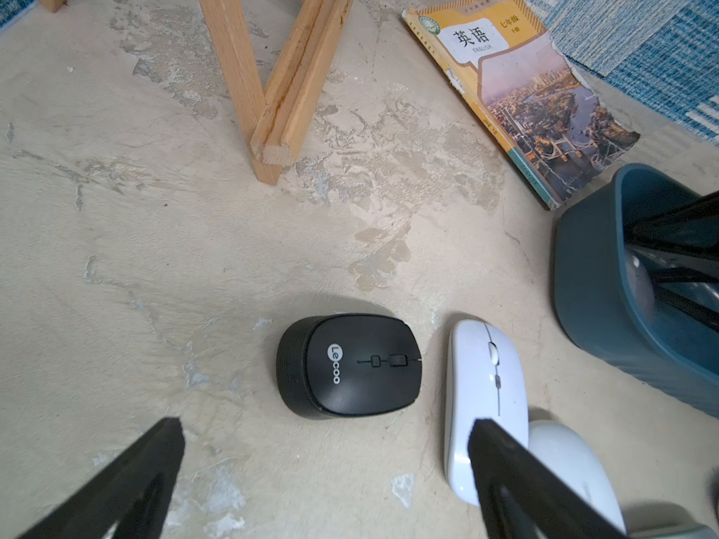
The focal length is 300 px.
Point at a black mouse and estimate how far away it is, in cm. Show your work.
Pixel: (348, 358)
Opposite edges: (276, 369), (421, 360)
Apparent span = √((421 − 276)² + (369 − 360)²) = 145 px
Actual span ≈ 9.3 cm
Distance = focal length × actual span / apparent span = 300 × 9.3 / 145 = 19.2 cm
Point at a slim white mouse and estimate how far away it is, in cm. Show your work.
Pixel: (485, 391)
Opposite edges: (445, 412), (528, 414)
Apparent span = √((528 − 445)² + (414 − 412)²) = 83 px
Actual span ≈ 5.7 cm
Distance = focal length × actual span / apparent span = 300 × 5.7 / 83 = 20.6 cm
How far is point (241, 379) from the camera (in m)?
0.184
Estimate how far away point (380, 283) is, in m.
0.230
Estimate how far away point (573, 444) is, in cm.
20.0
